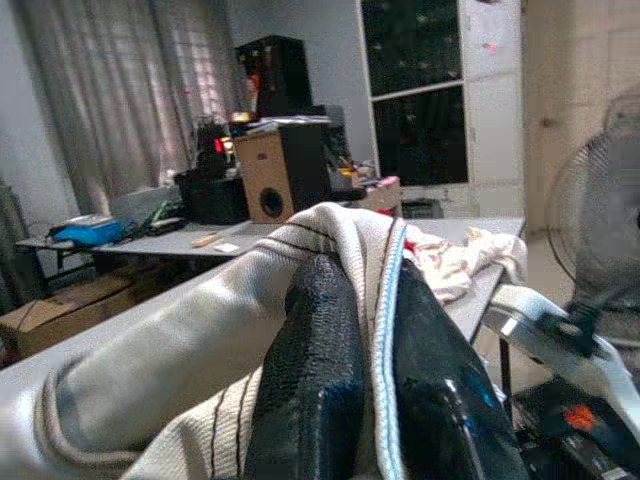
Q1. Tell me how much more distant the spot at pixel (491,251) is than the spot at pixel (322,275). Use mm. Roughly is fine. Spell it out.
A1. seven hundred sixty-seven millimetres

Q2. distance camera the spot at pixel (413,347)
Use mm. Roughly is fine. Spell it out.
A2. sixty-two millimetres

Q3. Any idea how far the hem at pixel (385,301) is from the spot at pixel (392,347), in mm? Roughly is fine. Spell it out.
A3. nine millimetres

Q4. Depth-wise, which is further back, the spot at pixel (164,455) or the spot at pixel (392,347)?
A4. the spot at pixel (164,455)

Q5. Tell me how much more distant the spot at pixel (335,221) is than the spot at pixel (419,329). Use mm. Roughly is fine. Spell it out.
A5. thirty-five millimetres

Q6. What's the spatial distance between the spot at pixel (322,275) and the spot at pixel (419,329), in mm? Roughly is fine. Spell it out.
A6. twenty-one millimetres

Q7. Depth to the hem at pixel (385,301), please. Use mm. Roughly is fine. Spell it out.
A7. seventy-one millimetres

